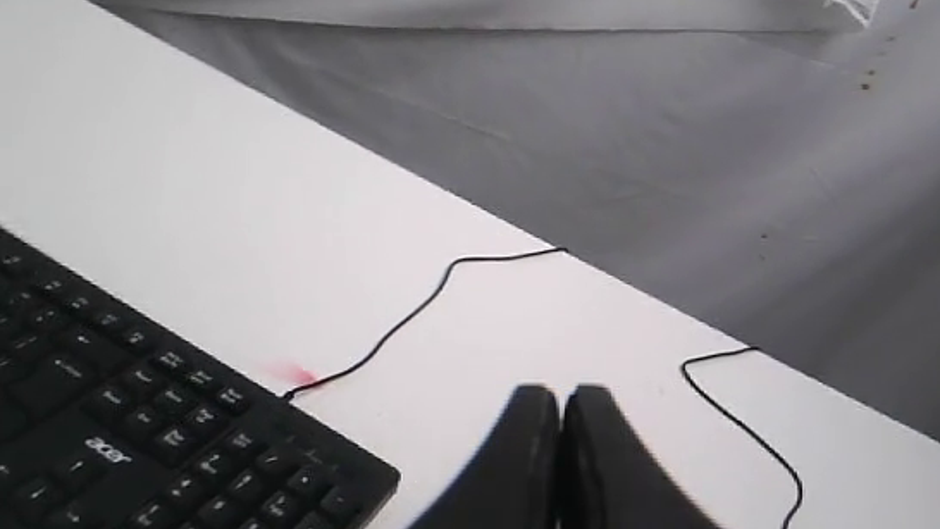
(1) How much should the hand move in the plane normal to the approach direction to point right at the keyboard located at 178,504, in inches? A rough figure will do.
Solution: You'd move 6 inches left and 6 inches down.
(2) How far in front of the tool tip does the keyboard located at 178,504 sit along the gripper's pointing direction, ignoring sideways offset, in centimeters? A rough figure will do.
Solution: About 21 centimeters along the axis.
